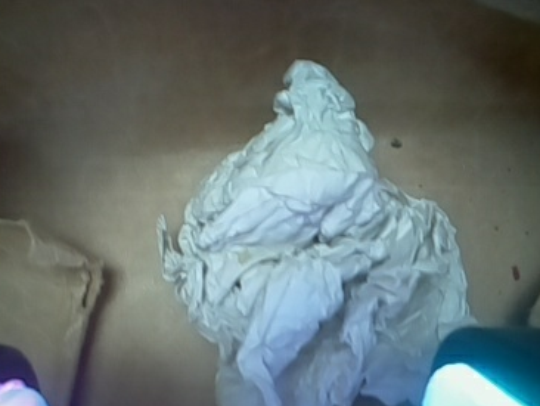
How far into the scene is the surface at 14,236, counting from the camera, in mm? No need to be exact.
110 mm
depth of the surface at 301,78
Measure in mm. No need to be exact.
95 mm
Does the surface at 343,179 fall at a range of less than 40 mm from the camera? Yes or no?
no
